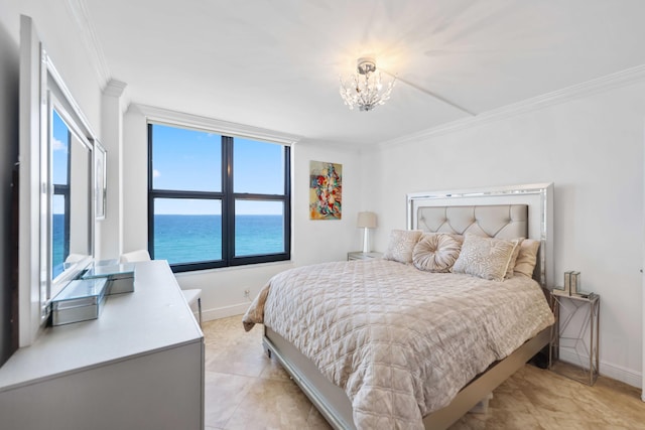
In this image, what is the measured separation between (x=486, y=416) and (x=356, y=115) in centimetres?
285

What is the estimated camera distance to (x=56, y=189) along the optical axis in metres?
1.06

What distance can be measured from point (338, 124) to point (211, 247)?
2265mm

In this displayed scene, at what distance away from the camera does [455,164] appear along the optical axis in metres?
3.28

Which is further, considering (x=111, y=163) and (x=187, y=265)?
(x=187, y=265)

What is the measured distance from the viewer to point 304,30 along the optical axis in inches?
63.3

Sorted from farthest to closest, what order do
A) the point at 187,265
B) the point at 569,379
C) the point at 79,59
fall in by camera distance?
1. the point at 187,265
2. the point at 569,379
3. the point at 79,59

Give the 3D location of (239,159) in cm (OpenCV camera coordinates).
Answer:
(-112, -75, 364)

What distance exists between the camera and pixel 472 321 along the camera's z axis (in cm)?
163

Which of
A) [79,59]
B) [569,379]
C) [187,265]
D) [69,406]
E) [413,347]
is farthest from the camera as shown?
[187,265]

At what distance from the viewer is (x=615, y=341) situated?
2.18m

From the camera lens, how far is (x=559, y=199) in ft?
8.09

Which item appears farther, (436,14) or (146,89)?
(146,89)

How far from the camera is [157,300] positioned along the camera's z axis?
48.0 inches

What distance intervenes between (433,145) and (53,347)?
148 inches

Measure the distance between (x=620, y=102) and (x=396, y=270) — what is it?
2251 millimetres

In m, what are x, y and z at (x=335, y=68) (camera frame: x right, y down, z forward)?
(0.09, -1.09, 2.03)

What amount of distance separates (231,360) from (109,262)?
4.29 ft

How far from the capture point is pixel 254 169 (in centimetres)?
384

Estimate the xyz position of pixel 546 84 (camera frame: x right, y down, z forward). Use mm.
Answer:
(1867, -1091, 2252)

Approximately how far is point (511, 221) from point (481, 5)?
2019mm

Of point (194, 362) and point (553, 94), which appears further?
point (553, 94)

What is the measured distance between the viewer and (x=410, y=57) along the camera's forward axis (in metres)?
1.86
